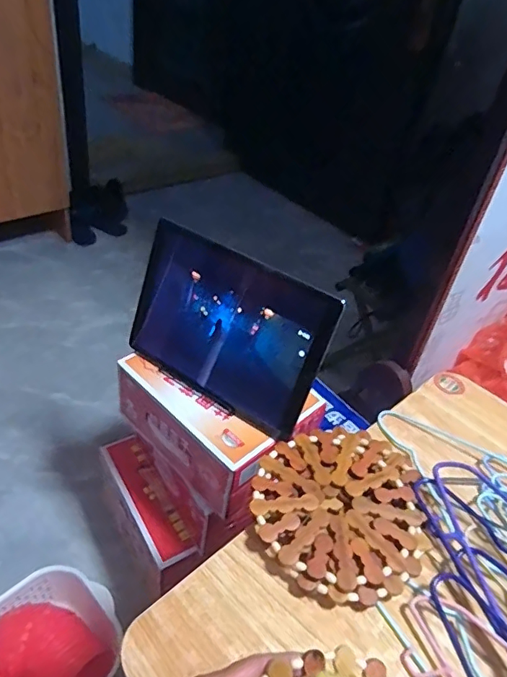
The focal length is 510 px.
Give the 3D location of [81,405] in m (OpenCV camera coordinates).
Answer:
(-0.440, 0.171, 1.289)

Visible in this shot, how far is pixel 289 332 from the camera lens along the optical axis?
67.7 cm

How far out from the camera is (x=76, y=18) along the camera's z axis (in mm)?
1611

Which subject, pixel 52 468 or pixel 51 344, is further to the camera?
pixel 51 344

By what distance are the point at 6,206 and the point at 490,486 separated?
1591 mm

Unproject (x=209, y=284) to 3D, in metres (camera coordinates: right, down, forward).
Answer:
(-0.064, -0.079, 0.731)

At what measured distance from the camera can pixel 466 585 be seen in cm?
47.4

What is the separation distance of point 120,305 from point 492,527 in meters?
1.30

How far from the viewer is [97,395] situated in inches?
51.93

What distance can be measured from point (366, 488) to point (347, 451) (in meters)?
0.06

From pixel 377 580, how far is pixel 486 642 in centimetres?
9.4

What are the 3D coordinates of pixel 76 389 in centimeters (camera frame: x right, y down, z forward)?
(-46.5, 13.3, 131.5)

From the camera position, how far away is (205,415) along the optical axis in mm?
733

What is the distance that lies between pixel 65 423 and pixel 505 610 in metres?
1.02

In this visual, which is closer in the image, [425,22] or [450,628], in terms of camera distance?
[450,628]

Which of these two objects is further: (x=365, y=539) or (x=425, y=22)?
(x=425, y=22)

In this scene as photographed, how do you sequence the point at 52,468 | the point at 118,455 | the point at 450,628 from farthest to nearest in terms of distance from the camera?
1. the point at 52,468
2. the point at 118,455
3. the point at 450,628

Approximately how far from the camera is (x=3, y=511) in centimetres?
102.8

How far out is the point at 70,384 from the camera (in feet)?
4.33

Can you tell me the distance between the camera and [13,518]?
3.324 feet

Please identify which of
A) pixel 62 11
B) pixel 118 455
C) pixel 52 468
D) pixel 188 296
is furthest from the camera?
pixel 62 11

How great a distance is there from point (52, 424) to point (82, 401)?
0.364 ft

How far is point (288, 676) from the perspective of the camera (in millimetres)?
367
